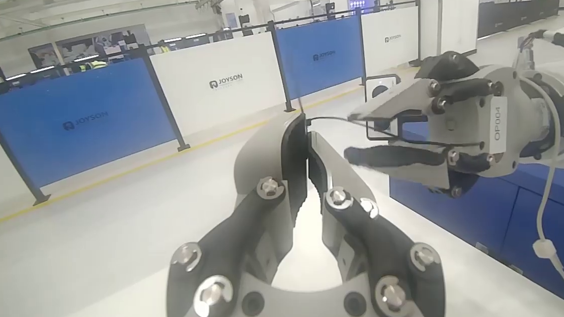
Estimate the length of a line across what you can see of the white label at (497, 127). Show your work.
Actual span: about 4.4 cm
Edge pixels: (497, 153), (499, 96)
Span in the image = sqrt((499 - 497)^2 + (153 - 96)^2) = 57 px
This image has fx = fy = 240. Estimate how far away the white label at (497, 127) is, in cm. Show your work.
Depth = focal length * actual span / span in the image = 240 * 4.4 / 57 = 18.5 cm
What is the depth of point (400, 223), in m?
0.514
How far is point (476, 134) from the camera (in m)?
0.185
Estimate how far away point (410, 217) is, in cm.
52.5
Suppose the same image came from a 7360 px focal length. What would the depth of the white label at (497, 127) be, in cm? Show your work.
Depth = focal length * actual span / span in the image = 7360 * 4.4 / 57 = 568.1 cm
